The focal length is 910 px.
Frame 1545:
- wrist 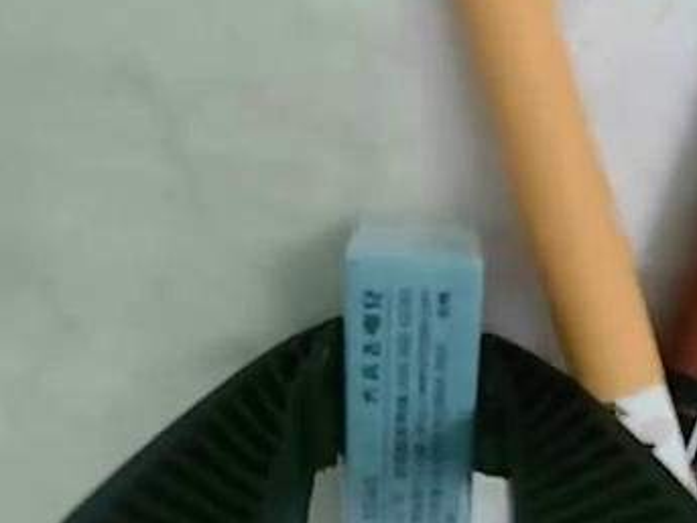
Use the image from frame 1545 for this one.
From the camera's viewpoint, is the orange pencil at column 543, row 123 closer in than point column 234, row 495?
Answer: no
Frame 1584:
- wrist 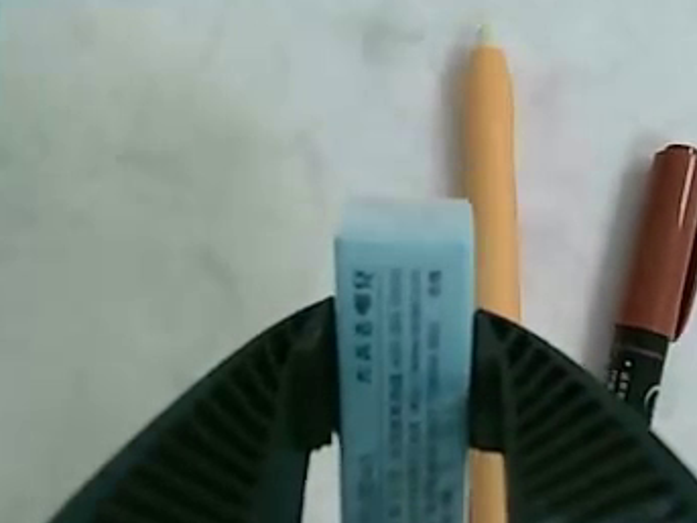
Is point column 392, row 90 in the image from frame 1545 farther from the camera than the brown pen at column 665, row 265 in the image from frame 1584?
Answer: no
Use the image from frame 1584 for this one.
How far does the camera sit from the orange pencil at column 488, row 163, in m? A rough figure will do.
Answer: 0.20
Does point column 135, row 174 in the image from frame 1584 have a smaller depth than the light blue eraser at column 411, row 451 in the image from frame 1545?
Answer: no
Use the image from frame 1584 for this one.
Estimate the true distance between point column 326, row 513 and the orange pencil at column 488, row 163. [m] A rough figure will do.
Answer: 0.08
